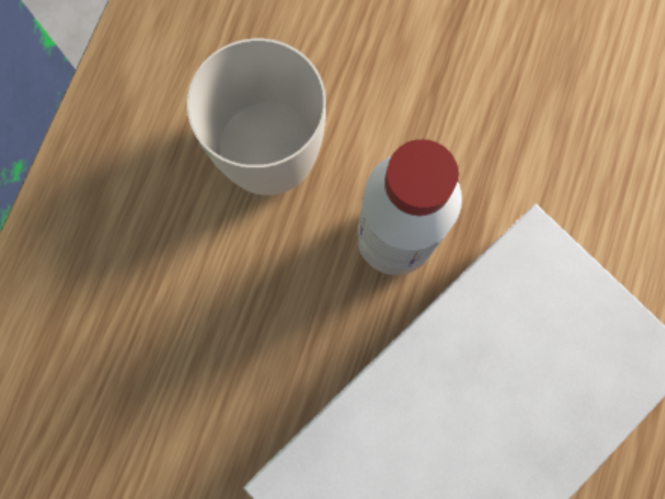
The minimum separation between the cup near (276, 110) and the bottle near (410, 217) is 0.035 metres.
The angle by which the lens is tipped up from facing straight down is 13 deg.
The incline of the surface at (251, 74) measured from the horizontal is 85 deg.
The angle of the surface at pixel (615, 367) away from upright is 90 deg.
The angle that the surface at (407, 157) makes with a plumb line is 90 deg.
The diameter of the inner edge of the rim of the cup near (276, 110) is 0.067 metres.
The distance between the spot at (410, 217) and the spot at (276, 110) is 0.142 metres.
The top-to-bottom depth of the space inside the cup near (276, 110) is 0.058 metres.
